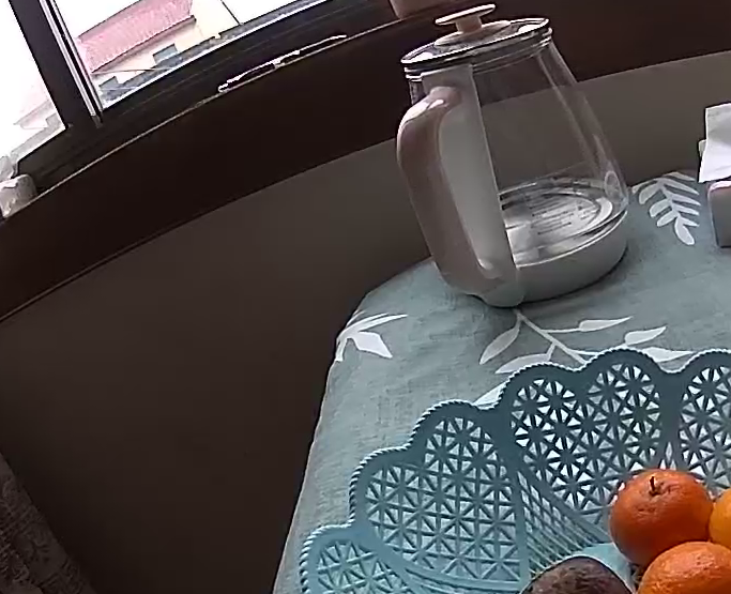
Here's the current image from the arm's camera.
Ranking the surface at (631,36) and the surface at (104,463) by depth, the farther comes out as the surface at (104,463).
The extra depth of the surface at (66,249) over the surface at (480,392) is 15.1 inches.
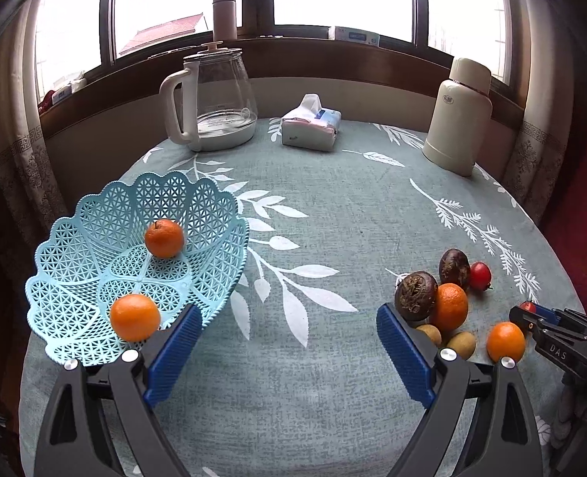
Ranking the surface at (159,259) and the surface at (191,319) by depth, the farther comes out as the surface at (159,259).
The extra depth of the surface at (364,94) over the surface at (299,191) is 10.0 inches.
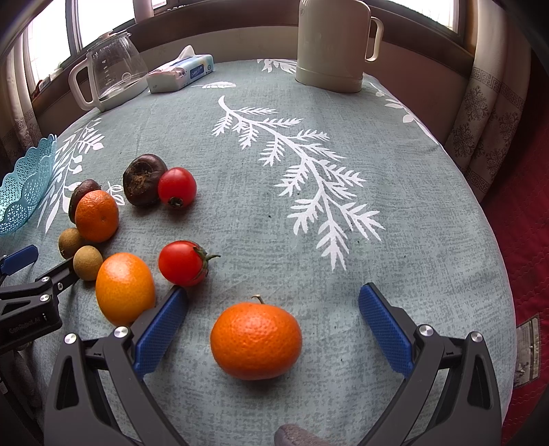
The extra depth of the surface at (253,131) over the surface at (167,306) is 4.4 inches.
